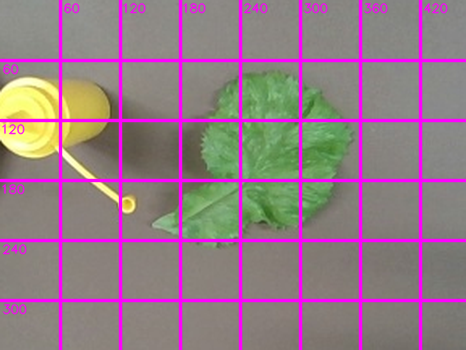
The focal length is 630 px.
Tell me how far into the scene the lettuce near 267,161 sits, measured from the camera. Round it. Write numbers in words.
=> twenty inches
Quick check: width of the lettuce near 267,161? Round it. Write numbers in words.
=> four inches
